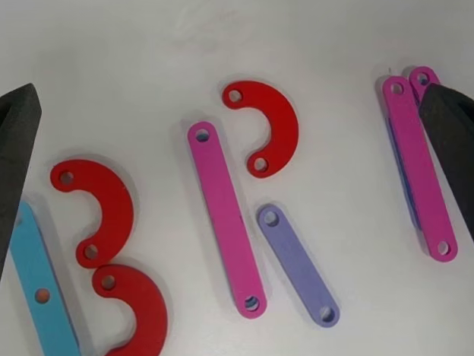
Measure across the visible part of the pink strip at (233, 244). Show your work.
Physical span ≈ 13.2 cm
Edges: (198, 122), (255, 317)
Apparent span = √((255 − 198)² + (317 − 122)²) = 203 px
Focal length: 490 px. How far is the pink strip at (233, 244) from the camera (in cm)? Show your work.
Distance from the camera = focal length × physical span ÷ apparent span = 490 × 13.2 ÷ 203 = 31.9 cm
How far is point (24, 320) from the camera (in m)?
0.309
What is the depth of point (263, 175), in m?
0.333
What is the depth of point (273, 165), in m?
0.335
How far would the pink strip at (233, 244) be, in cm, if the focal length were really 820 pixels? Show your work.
Distance from the camera = focal length × physical span ÷ apparent span = 820 × 13.2 ÷ 203 = 53.3 cm
